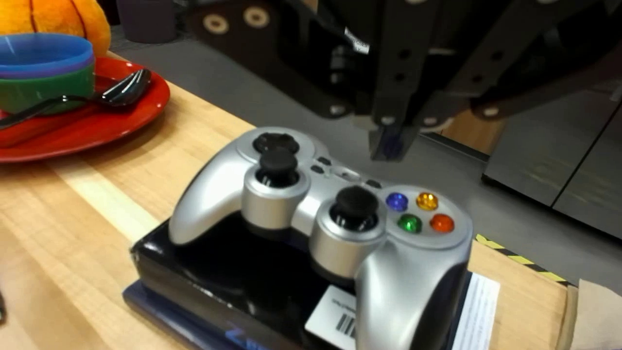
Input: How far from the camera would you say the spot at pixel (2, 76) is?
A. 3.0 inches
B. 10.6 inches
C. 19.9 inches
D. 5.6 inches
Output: B. 10.6 inches
